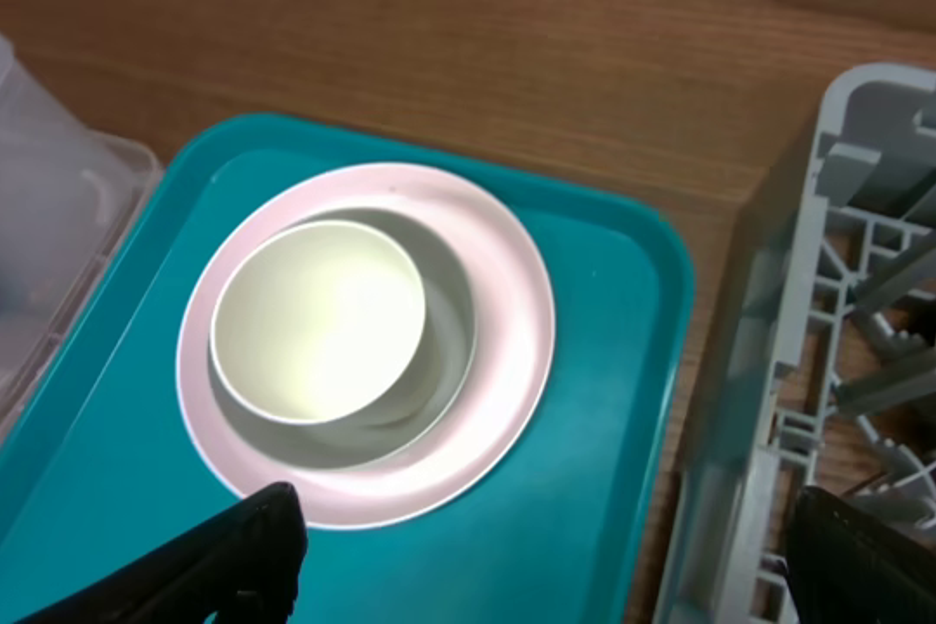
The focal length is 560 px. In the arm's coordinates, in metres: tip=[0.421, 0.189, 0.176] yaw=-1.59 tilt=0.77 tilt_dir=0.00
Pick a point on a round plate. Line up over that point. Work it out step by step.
Round plate: pixel (371, 494)
Going straight down, the gripper lands at: (551, 512)
Error right in the image ≈ -0.084 m
Error up in the image ≈ 0.007 m
Image right, in the arm's axes = (cos(yaw), sin(yaw)) = (cos(-1.59), sin(-1.59)) = (-0.019, -1.000)
Image up, in the arm's axes = (-sin(yaw), cos(yaw)) = (1.000, -0.019)
Move = error right × image right + error up × image up = -0.084 × (-0.019, -1.000) + 0.007 × (1.000, -0.019) = (0.009, 0.084) m
Goal = tip + move = (0.421, 0.189) + (0.009, 0.084) = (0.430, 0.273) m
Distance to move = √(0.009² + 0.084²) = 0.084 m
Lined up already (within 0.02 m)? 0.084 ≥ 0.02, so no
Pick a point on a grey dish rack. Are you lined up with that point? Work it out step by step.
Grey dish rack: pixel (903, 179)
Going straight down, the gripper lands at: (551, 512)
Error right in the image ≈ 0.168 m
Error up in the image ≈ 0.150 m
Image right, in the arm's axes = (cos(yaw), sin(yaw)) = (cos(-1.59), sin(-1.59)) = (-0.019, -1.000)
Image up, in the arm's axes = (-sin(yaw), cos(yaw)) = (1.000, -0.019)
Move = error right × image right + error up × image up = 0.168 × (-0.019, -1.000) + 0.150 × (1.000, -0.019) = (0.147, -0.171) m
Goal = tip + move = (0.421, 0.189) + (0.147, -0.171) = (0.568, 0.018) m
Distance to move = √(0.147² + (-0.171)²) = 0.225 m
Lined up (within 0.02 m)? 0.225 ≥ 0.02, so no
